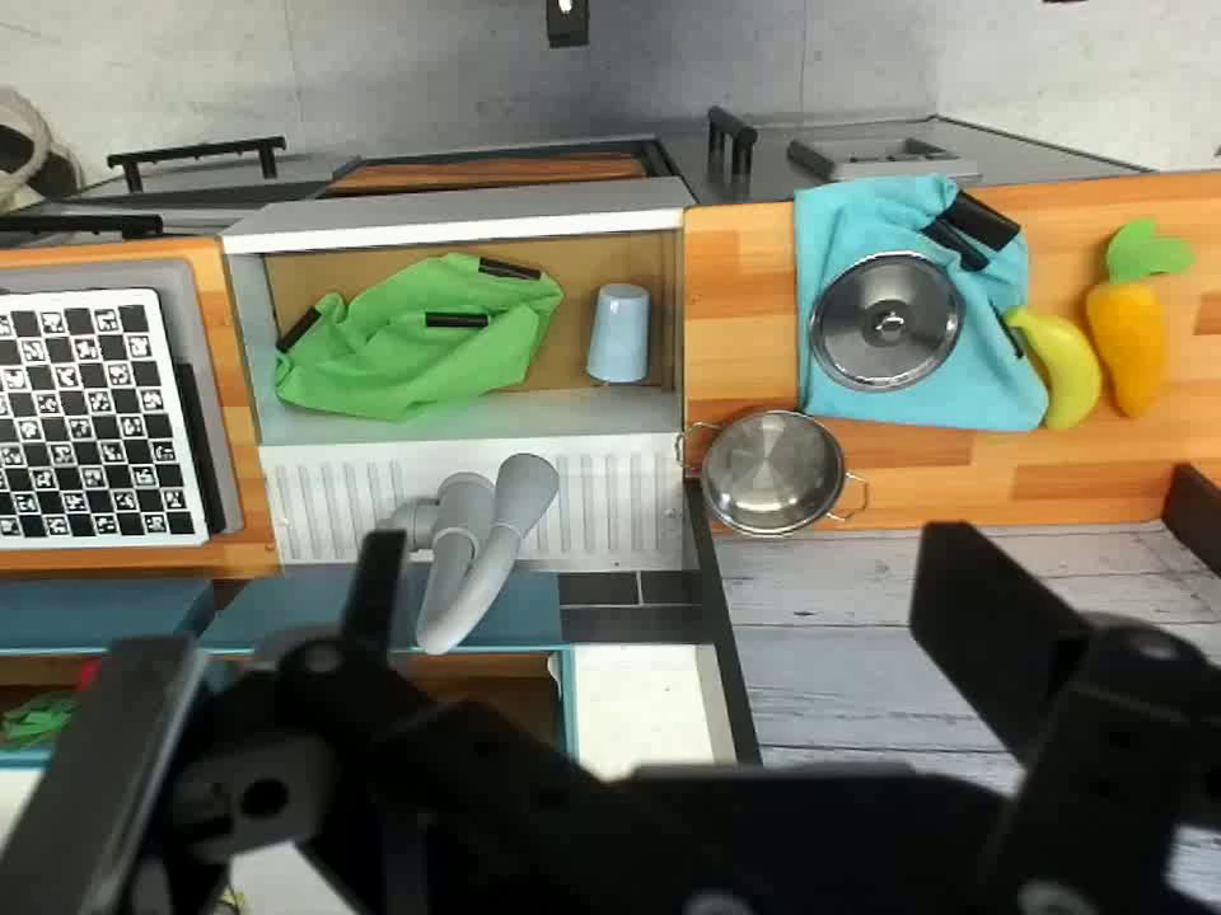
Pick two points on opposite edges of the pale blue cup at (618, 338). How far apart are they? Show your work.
Physical size ≈ 7.8 cm
Endpoints: (618, 384), (620, 284)
Apparent size = sqrt((620 - 618)^2 + (384 - 284)^2) = 100 px
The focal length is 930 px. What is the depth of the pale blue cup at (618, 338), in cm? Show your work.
Depth = focal length * physical size / apparent size = 930 * 7.8 / 100 = 72.5 cm
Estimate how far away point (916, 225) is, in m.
0.60
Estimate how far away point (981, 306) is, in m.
0.61
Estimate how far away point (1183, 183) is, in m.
0.58
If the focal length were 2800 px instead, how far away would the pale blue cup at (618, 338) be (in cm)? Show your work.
Depth = focal length * physical size / apparent size = 2800 * 7.8 / 100 = 218.4 cm
